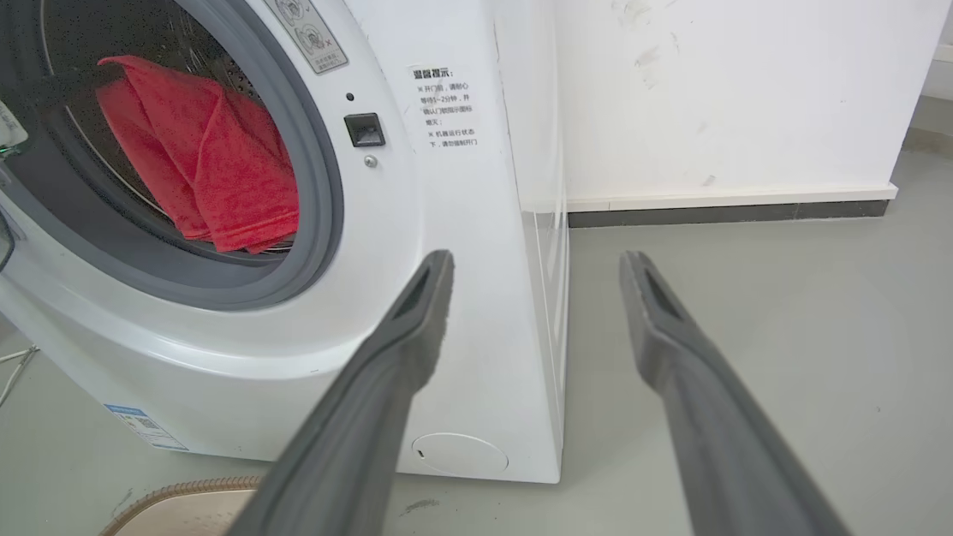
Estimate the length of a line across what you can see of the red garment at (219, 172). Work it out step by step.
Physical size: about 17.2 cm
Edge pixels: (157, 65), (264, 248)
Apparent size = sqrt((264 - 157)^2 + (248 - 65)^2) = 212 px
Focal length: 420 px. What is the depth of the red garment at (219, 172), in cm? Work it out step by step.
Depth = focal length * physical size / apparent size = 420 * 17.2 / 212 = 34.1 cm
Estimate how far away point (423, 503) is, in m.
0.539
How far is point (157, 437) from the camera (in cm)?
58.2
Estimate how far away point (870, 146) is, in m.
0.799
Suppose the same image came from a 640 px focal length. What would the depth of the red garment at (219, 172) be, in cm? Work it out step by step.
Depth = focal length * physical size / apparent size = 640 * 17.2 / 212 = 51.9 cm
